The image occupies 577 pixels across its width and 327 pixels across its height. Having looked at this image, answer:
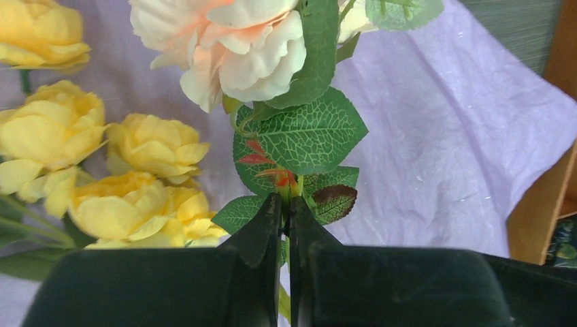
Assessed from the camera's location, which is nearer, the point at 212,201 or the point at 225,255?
the point at 225,255

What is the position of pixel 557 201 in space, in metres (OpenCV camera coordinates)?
(0.323, 0.043, 0.349)

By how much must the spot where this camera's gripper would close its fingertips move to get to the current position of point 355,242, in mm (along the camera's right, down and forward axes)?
(67, 56, 131)

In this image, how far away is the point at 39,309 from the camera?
0.098 ft

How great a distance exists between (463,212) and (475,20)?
0.183m

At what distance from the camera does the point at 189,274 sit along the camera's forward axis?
3.2cm

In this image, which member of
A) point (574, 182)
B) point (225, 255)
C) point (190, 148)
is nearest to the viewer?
point (225, 255)

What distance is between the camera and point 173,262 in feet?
0.108

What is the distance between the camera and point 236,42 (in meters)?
0.084

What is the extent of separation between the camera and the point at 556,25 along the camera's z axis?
1.094ft

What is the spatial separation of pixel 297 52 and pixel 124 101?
5.77 inches

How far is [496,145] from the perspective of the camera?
30.5cm

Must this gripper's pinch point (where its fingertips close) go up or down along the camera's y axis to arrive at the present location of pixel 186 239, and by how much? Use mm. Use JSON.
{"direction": "down", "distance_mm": 28}

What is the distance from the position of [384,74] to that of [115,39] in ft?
0.667

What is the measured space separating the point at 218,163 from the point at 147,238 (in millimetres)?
76

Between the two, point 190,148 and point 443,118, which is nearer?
point 190,148

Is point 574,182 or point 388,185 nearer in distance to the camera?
point 388,185

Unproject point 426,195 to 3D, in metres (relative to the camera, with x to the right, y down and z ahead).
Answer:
(0.136, 0.029, 0.288)

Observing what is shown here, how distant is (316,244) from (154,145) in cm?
12.0

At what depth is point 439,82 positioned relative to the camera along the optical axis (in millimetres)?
273

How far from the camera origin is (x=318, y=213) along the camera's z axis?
14.2cm

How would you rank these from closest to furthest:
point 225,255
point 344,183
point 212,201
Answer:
point 225,255 < point 344,183 < point 212,201

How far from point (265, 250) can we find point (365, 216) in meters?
0.214

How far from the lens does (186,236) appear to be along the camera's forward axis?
0.180m

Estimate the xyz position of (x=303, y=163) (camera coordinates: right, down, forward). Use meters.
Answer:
(0.005, -0.001, 0.102)

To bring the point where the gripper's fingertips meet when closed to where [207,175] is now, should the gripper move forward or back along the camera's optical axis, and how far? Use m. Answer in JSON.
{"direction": "forward", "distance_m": 0.069}

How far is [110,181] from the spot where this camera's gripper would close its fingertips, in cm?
9.3
